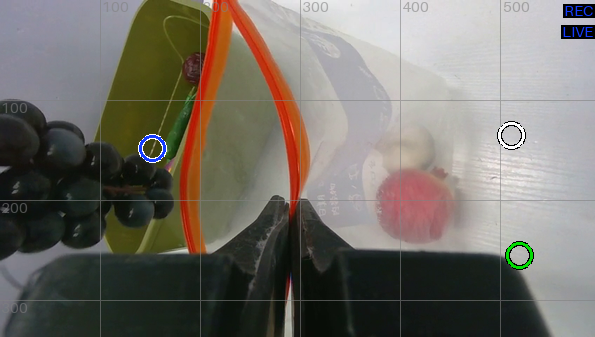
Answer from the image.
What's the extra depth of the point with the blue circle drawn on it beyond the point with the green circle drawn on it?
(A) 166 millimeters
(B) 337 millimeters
(B) 337 millimeters
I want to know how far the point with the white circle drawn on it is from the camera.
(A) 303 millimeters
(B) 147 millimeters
(A) 303 millimeters
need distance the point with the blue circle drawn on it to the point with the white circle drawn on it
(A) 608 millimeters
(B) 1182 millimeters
(A) 608 millimeters
